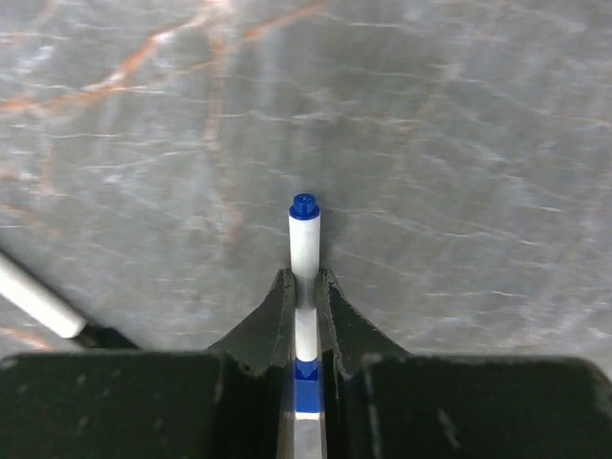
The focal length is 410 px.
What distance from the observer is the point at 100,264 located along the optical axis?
0.493 feet

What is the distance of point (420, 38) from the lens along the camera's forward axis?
0.11 m

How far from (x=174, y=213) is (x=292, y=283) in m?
0.05

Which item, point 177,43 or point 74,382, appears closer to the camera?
point 74,382

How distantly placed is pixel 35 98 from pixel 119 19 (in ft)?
0.11

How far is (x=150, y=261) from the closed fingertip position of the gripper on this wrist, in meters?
0.06

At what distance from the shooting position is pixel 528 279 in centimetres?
16.0

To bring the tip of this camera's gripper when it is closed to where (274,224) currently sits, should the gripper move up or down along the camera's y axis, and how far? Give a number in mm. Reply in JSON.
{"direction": "up", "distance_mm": 19}

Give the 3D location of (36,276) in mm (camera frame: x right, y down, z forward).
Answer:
(-100, 18, 154)

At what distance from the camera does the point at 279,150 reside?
12.5cm

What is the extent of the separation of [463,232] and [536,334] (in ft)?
0.24

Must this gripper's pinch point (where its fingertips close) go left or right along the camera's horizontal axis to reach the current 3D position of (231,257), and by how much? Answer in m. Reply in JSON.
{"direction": "left", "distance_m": 0.027}

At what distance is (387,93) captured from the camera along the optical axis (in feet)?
0.38

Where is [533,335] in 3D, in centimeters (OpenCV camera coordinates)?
(10.1, 4.7, 18.0)

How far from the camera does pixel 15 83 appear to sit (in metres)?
0.11

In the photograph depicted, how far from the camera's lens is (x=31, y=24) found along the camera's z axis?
10.3cm

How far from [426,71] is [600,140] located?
61 millimetres

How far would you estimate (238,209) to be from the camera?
0.451ft

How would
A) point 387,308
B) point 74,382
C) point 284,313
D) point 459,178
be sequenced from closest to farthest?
point 74,382 → point 284,313 → point 459,178 → point 387,308

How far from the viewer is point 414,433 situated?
1.20 inches

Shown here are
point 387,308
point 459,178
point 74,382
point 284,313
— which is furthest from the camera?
point 387,308

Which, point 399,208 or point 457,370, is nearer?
point 457,370

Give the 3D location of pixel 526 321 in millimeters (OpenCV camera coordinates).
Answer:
(95, 40, 175)

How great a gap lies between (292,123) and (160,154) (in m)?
0.04

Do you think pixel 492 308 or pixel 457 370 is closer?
pixel 457 370

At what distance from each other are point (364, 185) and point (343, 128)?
2.1 centimetres

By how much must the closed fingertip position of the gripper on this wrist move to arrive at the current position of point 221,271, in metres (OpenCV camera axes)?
(-0.032, -0.002, 0.004)
